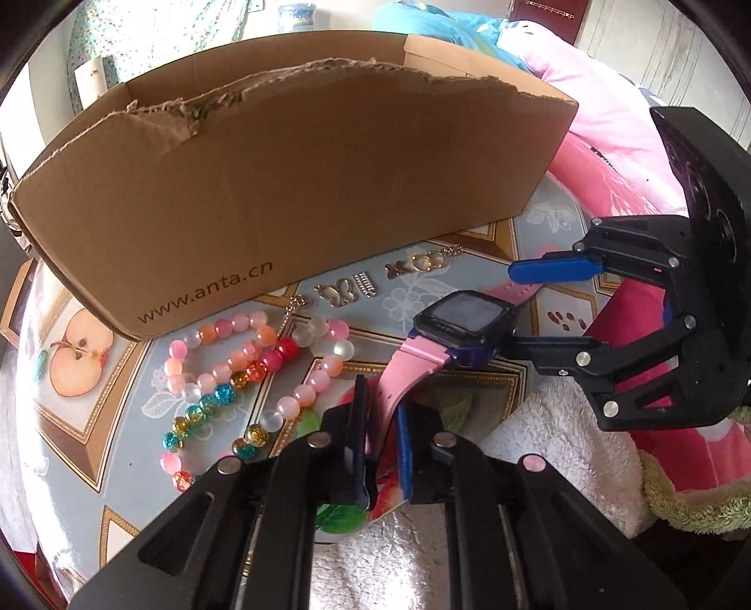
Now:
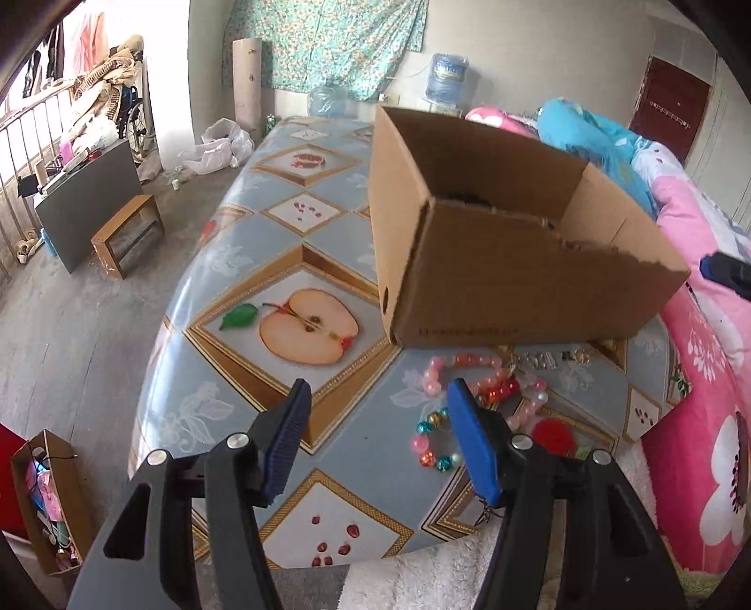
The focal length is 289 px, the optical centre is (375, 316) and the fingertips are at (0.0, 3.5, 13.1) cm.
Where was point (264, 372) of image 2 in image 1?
[57, 417]
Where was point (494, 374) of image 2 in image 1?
[251, 340]
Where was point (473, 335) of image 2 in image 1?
[213, 294]
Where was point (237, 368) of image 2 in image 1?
[44, 420]
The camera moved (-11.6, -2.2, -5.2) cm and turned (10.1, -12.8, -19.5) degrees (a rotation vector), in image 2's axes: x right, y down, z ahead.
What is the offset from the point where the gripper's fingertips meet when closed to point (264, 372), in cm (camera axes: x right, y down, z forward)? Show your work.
Same point in image 1: (57, 417)
Lens distortion: too large to triangulate
Depth by eye ≈ 17.1 cm
Right of the camera ≈ -7.0 cm
Down from the camera ≈ 3.6 cm
From the fingertips = (right, down, depth) - fingertips = (-7.0, 3.6, 17.1) - (0.0, 3.5, 13.1) = (-7.0, 0.1, 4.0) cm
Between the fingers? no
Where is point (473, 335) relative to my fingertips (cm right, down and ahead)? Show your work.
Same point in image 1: (213, 294)
Lens distortion: too large to triangulate
Depth by eye ≈ 19.6 cm
Right of the camera ≈ 6.9 cm
Down from the camera ≈ 1.4 cm
From the fingertips = (right, down, depth) - fingertips = (6.9, 1.4, 19.6) - (0.0, 3.5, 13.1) = (6.9, -2.1, 6.5) cm
Between the fingers? no
